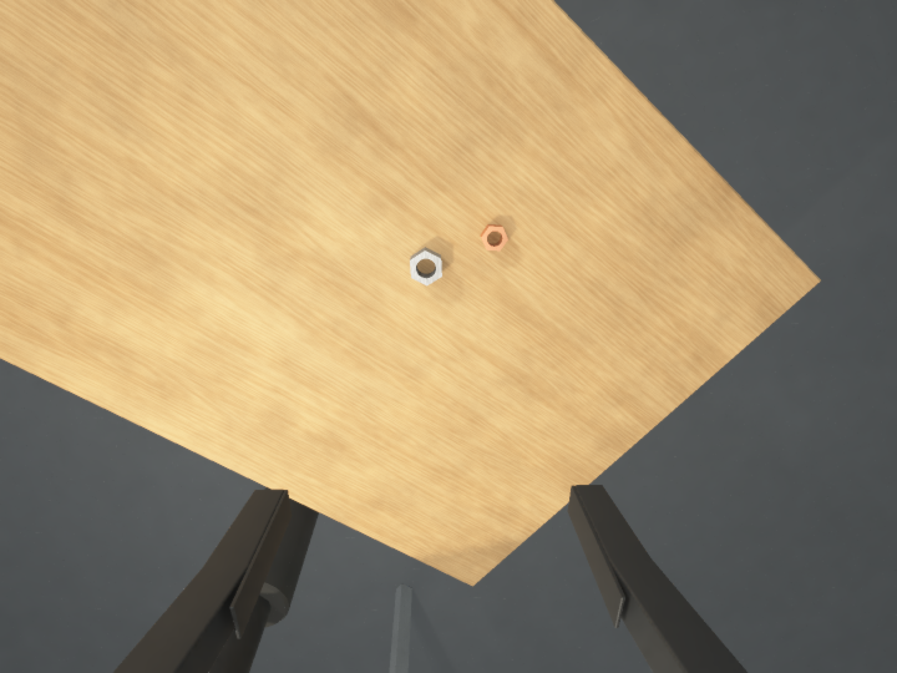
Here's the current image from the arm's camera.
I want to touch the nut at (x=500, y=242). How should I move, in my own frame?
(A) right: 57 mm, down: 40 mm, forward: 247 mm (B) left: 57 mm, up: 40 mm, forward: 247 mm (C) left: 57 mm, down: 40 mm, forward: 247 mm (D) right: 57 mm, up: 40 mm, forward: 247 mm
(D)
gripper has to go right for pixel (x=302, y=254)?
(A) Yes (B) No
(B)
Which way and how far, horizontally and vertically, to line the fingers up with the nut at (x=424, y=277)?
left: 6 mm, up: 12 mm
